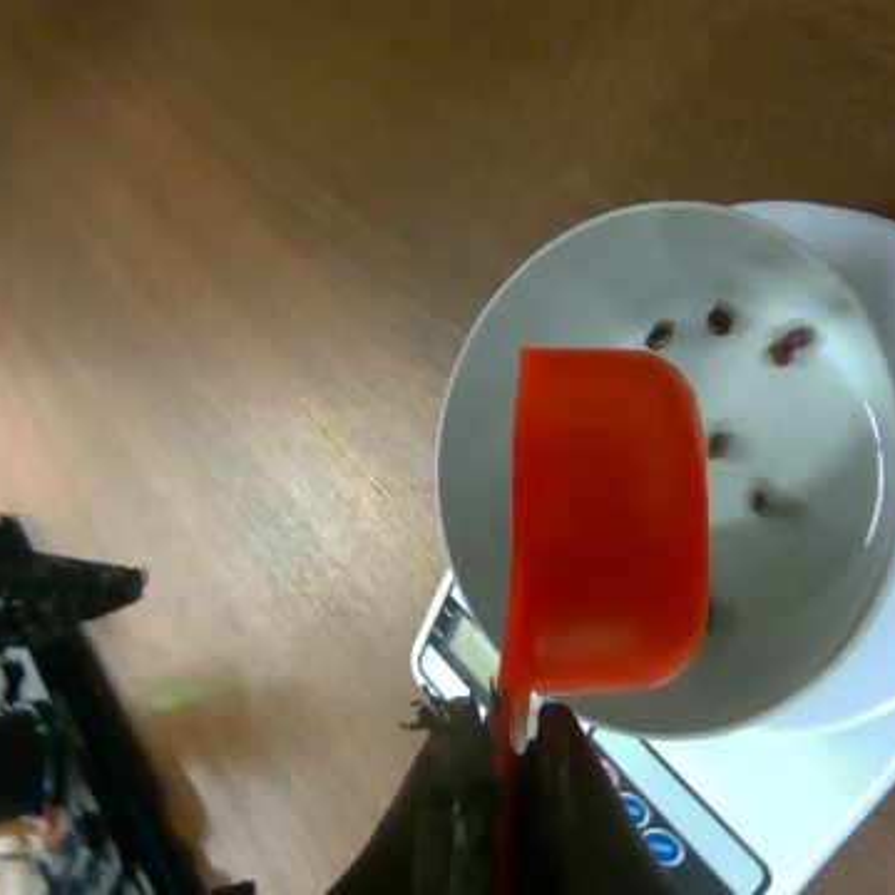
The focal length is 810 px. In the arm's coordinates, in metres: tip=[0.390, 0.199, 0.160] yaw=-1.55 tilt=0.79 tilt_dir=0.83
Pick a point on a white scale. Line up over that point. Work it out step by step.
White scale: pixel (747, 799)
Where the gripper would land: (796, 637)
Gap right in the picture ~ -0.029 m
Gap up in the picture ~ -0.052 m
Picture right, in the arm's axes = (cos(yaw), sin(yaw)) = (cos(-1.55), sin(-1.55)) = (0.021, -1.000)
Picture up, in the arm's axes = (-sin(yaw), cos(yaw)) = (1.000, 0.021)
Move = gap right * picture right + gap up * picture up = -0.029 * (0.021, -1.000) + (-0.052) * (1.000, 0.021) = (-0.053, 0.028) m
New position = tip + move = (0.390, 0.199) + (-0.053, 0.028) = (0.337, 0.227) m
Length of the move = sqrt((-0.053)**2 + 0.028**2) = 0.060 m
Lined up before the move (within 0.02 m)? 0.060 >= 0.02, so no
